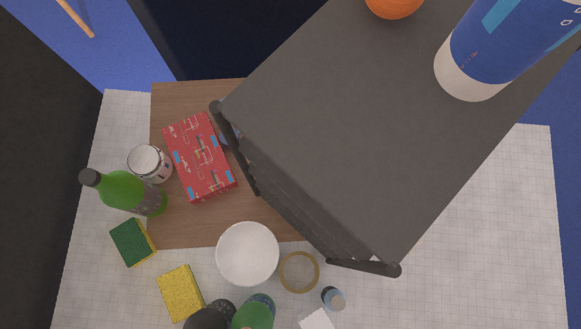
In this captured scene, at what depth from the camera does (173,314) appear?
802mm

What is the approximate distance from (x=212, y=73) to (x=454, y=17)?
1.20 metres

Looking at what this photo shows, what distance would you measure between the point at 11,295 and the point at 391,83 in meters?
0.86

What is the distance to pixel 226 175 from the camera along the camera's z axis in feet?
2.83

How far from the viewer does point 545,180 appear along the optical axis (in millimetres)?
924

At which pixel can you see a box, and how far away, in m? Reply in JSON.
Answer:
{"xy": [199, 158], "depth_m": 0.872}

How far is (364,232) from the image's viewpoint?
34.5 cm

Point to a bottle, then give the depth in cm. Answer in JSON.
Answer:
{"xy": [126, 192], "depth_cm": 69.5}

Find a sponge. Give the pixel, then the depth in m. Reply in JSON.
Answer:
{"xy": [133, 242], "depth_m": 0.841}

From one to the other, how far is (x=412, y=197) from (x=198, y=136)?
2.105ft

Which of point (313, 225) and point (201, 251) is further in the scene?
point (201, 251)

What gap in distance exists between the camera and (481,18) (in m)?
0.29

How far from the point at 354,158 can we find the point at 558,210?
165.0 cm

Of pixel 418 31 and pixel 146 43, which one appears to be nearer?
pixel 418 31

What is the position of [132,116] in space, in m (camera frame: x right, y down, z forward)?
(-0.417, -0.127, 0.956)

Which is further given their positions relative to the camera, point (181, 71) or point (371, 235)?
point (181, 71)

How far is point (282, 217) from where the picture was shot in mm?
893

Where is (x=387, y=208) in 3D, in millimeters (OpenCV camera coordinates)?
(94, 42, 351)

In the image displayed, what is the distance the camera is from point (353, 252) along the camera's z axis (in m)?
0.47

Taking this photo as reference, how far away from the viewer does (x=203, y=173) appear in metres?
0.86
